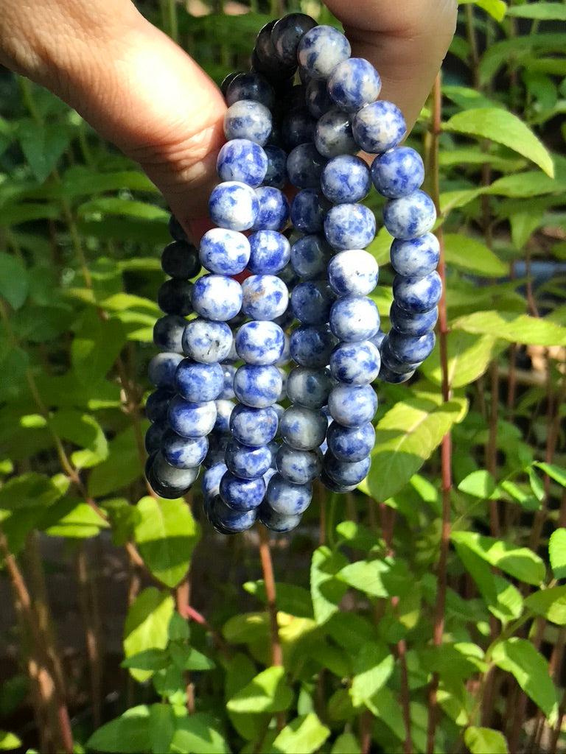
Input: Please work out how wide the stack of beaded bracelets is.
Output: Approx. 4 cm
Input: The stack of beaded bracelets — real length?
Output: Approx. 8 cm
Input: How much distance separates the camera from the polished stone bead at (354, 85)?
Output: Approx. 16 cm
